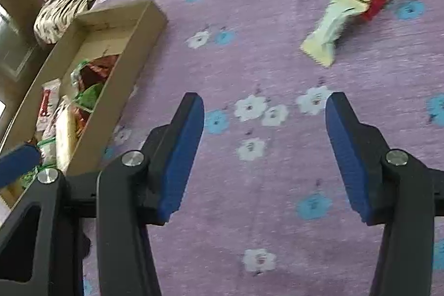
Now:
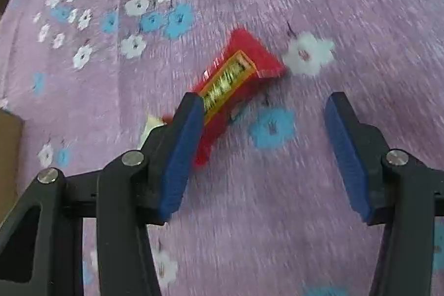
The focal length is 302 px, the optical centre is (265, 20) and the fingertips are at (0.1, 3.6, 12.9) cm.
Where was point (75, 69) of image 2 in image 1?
out of view
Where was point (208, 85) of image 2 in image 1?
out of view
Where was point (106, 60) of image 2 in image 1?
out of view
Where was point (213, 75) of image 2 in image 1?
out of view
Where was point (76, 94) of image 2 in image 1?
out of view
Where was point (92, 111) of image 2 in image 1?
[265, 6]
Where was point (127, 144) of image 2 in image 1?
[302, 22]
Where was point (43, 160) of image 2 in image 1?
[193, 43]
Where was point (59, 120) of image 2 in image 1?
[220, 15]
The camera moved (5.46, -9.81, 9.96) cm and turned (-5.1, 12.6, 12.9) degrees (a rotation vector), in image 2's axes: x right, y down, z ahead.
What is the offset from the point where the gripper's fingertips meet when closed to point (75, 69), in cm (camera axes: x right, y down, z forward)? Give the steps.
Match in image 1: out of view, so can't triangulate
Estimated depth ≈ 21.6 cm
Right of the camera ≈ -16.0 cm
Down from the camera ≈ 4.1 cm
Offset = (right, down, depth) - fingertips = (-16.0, 4.1, 21.6) - (0.1, 3.6, 12.9) = (-16.1, 0.5, 8.7) cm
Would closing now pinch that exact spot? no
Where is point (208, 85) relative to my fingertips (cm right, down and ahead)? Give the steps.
Match in image 1: out of view, so can't triangulate
Estimated depth ≈ 13.8 cm
Right of the camera ≈ -2.7 cm
Down from the camera ≈ 3.1 cm
Offset = (right, down, depth) - fingertips = (-2.7, 3.1, 13.8) - (0.1, 3.6, 12.9) = (-2.8, -0.5, 0.9) cm
Would closing now pinch that exact spot? maybe
